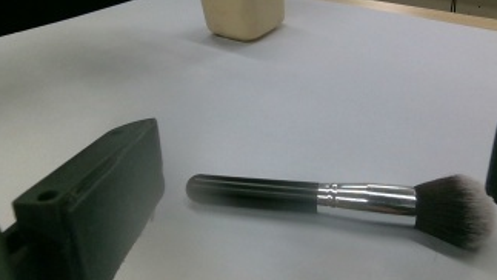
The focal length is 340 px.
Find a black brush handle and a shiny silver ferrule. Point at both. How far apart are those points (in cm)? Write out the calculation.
Black brush handle: at (246, 193), depth ≈ 18.8 cm
Shiny silver ferrule: at (380, 202), depth ≈ 17.3 cm
Difference in the image plane ≈ 7.1 cm
Depth difference = 18.8 - 17.3 = 1.5 cm
Straight-line distance = sqrt(difference in the image plane^2 + depth difference^2) = sqrt(7.1^2 + 1.5^2) = 7.3 cm
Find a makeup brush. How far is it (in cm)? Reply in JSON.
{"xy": [446, 205], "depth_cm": 16.1}
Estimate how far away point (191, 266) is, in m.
0.17
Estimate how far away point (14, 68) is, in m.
0.38
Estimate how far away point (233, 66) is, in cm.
34.8
